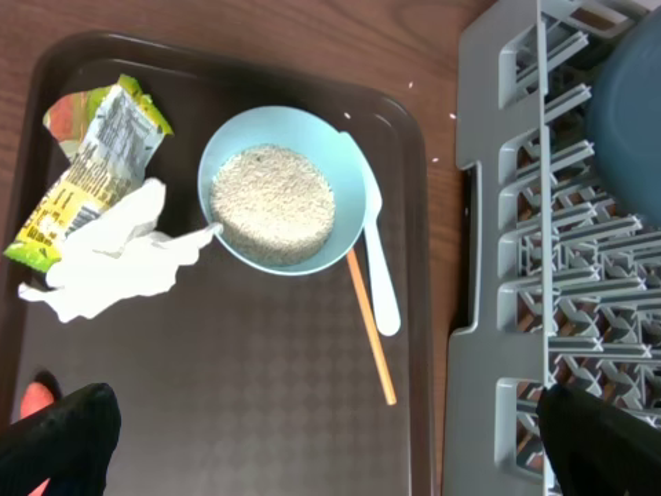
I want a half-size crop that excludes the white tissue. Which half do I discard, right or left?
left
Want the white tissue farther from the image centre? Push it from which side, right or left?
right
